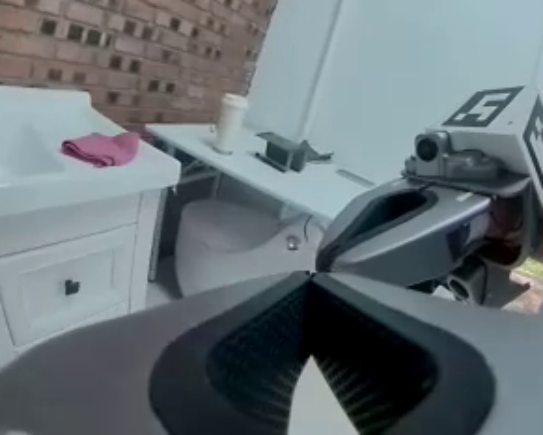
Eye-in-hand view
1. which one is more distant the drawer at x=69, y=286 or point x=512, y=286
The drawer at x=69, y=286
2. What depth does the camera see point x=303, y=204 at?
28.7 inches
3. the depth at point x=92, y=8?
26.1 inches
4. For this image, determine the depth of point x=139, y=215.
24.5 inches
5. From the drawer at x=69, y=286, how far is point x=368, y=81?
53.7 inches
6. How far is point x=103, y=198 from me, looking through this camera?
19.4 inches
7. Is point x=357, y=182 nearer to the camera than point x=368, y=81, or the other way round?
Point x=357, y=182
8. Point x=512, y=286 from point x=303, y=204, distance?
22.5 inches
